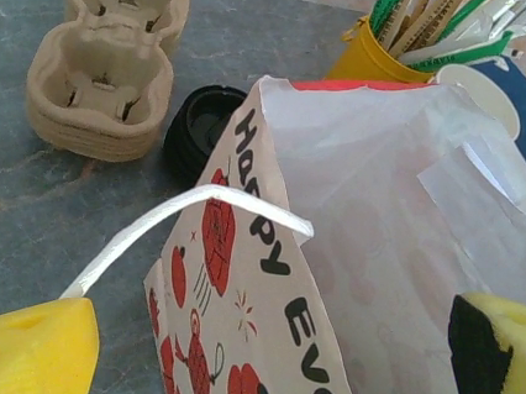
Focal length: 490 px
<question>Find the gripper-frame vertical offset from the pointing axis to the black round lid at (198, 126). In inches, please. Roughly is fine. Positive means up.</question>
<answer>-4</answer>
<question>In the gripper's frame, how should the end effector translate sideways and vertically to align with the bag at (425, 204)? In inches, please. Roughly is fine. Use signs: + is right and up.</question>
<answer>[+3, -3]</answer>
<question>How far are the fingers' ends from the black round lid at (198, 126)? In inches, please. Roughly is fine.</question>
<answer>14</answer>
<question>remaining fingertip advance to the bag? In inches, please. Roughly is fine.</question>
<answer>6</answer>
